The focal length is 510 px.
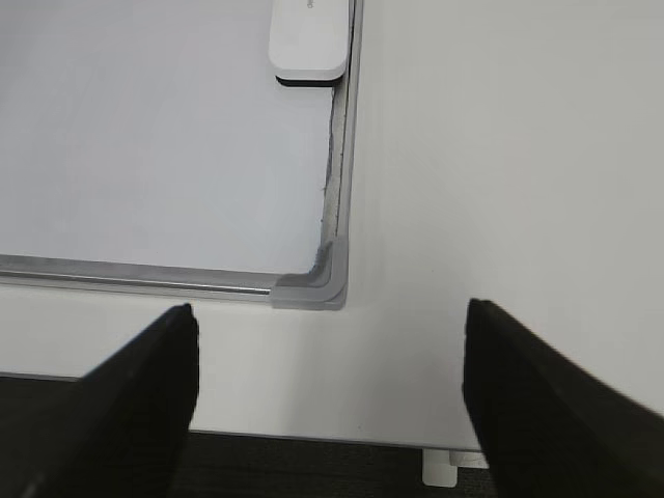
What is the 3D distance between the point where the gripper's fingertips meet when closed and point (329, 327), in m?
0.199

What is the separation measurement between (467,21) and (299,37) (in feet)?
0.480

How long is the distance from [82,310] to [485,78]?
1.114 feet

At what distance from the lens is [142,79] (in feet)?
1.343

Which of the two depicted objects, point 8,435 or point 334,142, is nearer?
point 8,435

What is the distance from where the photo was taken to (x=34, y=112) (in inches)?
15.53

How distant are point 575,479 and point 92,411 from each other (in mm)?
70

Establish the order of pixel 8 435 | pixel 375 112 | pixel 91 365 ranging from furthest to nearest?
pixel 375 112 > pixel 91 365 > pixel 8 435

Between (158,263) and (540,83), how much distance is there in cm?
31.9

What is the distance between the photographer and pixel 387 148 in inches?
14.93

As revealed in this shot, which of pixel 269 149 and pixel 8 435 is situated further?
pixel 269 149

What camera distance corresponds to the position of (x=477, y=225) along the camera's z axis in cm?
34.8

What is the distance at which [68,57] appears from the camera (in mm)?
421

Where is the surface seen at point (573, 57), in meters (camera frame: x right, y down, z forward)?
(0.195, -0.141, 0.419)

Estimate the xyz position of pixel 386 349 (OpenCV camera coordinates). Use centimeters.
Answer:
(3.2, 7.2, 31.0)

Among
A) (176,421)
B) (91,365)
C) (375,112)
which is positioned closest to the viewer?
(176,421)

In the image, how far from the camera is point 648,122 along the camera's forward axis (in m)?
0.386

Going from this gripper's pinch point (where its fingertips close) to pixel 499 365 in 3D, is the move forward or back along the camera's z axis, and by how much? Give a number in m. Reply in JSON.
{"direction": "back", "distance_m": 0.021}

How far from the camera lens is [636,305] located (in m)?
0.319

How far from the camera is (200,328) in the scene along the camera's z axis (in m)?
0.318

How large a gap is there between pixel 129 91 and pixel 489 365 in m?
0.381

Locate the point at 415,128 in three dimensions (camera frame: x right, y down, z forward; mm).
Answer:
(62, -78, 388)

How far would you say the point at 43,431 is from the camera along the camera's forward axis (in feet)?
0.230

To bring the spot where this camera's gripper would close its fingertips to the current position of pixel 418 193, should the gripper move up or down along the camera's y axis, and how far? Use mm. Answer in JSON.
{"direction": "up", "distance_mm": 51}

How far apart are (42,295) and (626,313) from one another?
367 millimetres

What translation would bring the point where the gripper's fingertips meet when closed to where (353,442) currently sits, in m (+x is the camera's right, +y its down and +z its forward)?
(0.012, 0.096, 0.171)

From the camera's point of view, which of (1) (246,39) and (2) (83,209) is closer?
(2) (83,209)
